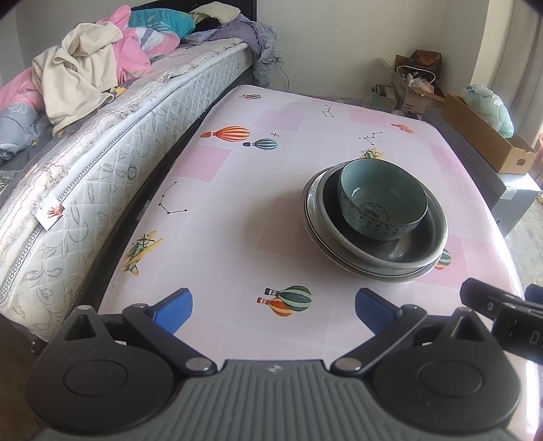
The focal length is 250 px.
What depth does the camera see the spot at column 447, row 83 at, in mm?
~1132mm.
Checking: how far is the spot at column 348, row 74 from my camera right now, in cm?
~159.3cm.
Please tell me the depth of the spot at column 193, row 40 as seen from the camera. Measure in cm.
~113.3cm.
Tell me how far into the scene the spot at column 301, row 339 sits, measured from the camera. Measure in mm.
~242mm.
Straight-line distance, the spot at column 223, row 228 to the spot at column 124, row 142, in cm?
~47.9cm.
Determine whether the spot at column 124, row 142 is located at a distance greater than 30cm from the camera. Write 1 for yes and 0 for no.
1
